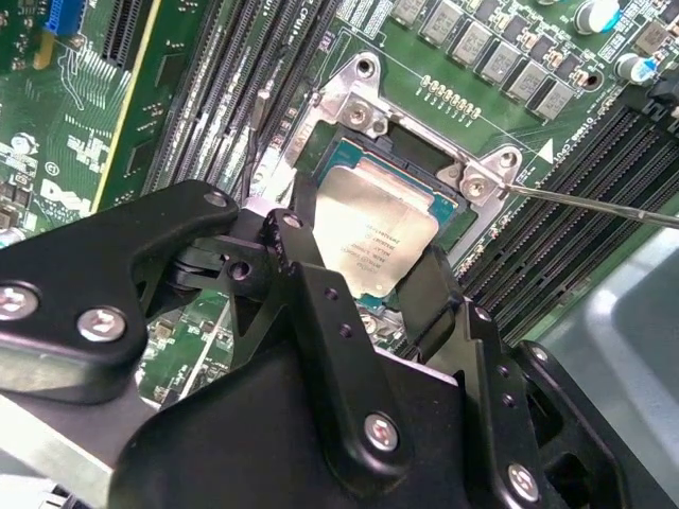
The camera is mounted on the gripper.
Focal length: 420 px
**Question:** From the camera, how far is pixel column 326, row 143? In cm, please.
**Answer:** Approximately 14.4 cm.

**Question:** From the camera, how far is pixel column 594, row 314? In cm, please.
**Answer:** Approximately 16.3 cm.

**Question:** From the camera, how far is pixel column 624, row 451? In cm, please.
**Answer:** Approximately 9.0 cm.

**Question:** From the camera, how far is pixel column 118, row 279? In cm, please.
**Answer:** Approximately 6.8 cm.

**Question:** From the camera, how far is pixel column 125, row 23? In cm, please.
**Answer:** Approximately 12.2 cm.

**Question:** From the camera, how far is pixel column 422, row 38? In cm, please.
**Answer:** Approximately 12.7 cm.

